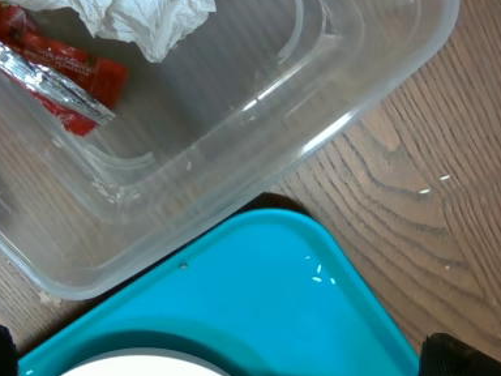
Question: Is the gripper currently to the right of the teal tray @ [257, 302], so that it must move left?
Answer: no

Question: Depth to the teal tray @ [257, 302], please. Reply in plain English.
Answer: In this image, the depth of the teal tray @ [257, 302] is roughly 28.8cm.

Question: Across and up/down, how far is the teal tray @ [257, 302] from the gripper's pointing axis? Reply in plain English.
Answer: In the gripper frame, pointing the fingers straight at the teal tray @ [257, 302] calls for a shift of 2.6cm to the right and 11.7cm down.

